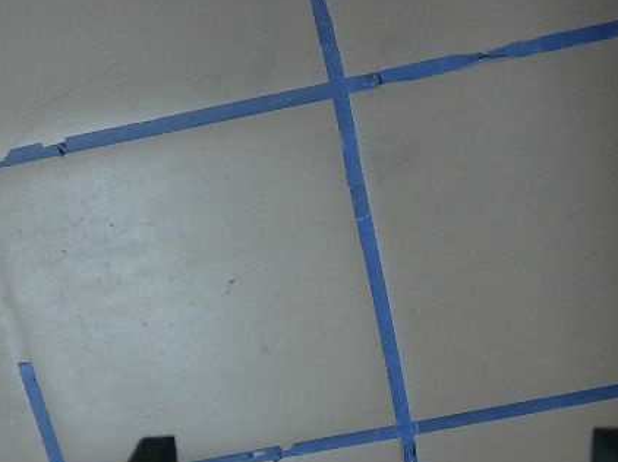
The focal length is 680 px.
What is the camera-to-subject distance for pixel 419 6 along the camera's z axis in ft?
1.328

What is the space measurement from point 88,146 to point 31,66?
59 millimetres

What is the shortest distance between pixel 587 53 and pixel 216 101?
231mm

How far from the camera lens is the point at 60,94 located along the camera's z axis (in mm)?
428

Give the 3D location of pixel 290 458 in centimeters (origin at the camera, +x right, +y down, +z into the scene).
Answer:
(-1.3, 16.1, 49.0)

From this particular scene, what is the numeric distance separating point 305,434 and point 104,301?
166 millimetres

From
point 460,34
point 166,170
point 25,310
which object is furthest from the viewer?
point 25,310

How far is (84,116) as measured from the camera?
0.431m

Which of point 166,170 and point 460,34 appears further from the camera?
point 166,170

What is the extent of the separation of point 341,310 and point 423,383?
78 mm

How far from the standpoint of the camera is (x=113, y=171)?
1.442 feet

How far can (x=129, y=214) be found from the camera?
1.466ft

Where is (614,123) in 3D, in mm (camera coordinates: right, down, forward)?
(191, -67, 419)

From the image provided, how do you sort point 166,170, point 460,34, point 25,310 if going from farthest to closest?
point 25,310
point 166,170
point 460,34

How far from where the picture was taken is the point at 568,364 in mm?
464

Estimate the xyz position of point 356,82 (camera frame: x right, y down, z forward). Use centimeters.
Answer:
(3.0, -9.2, 41.8)

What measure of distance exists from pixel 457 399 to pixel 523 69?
227mm

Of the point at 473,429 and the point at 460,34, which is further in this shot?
the point at 473,429

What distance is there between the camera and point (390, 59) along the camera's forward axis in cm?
41.4

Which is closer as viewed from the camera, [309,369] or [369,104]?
[369,104]

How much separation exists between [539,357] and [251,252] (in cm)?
20.8

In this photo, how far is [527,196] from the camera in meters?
0.434

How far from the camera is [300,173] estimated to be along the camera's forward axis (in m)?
0.435
